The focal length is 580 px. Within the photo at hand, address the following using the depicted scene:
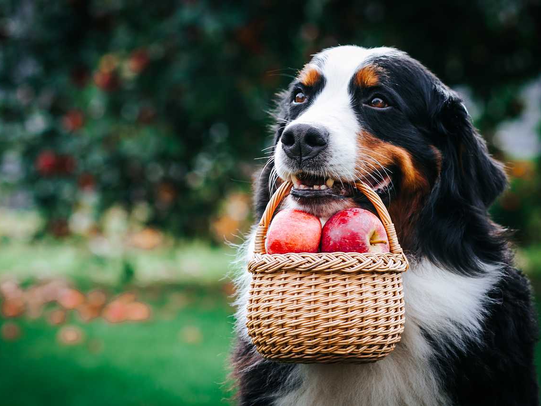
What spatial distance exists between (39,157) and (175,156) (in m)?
1.37

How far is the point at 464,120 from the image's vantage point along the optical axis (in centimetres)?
256

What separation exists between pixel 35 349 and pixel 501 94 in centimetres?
598

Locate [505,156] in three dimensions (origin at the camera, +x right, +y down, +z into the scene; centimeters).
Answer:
(292, -58, 729)

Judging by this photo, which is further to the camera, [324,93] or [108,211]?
[108,211]

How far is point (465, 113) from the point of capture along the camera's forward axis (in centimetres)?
258

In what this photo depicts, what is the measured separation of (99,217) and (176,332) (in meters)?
1.47

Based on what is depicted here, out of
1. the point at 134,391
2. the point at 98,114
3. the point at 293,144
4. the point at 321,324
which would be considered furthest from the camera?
the point at 98,114

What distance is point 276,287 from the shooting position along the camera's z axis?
6.25 ft

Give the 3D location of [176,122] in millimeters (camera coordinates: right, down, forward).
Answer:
(-980, -841, 6048)

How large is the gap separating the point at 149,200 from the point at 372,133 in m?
4.64

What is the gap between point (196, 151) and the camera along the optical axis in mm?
6827

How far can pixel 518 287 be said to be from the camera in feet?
8.31

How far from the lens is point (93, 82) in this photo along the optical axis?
5739mm

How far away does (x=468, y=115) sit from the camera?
261cm

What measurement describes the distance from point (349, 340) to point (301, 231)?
412 millimetres

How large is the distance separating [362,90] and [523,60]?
5.89 meters

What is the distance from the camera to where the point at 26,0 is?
6.33m

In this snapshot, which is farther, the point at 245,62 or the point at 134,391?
the point at 245,62

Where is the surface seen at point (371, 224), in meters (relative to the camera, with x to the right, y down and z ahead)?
(0.36, 0.08, 2.06)

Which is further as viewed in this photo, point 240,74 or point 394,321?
point 240,74

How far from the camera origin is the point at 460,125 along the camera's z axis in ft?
8.41

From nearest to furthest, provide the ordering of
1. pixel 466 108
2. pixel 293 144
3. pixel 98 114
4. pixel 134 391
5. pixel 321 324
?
1. pixel 321 324
2. pixel 293 144
3. pixel 466 108
4. pixel 134 391
5. pixel 98 114
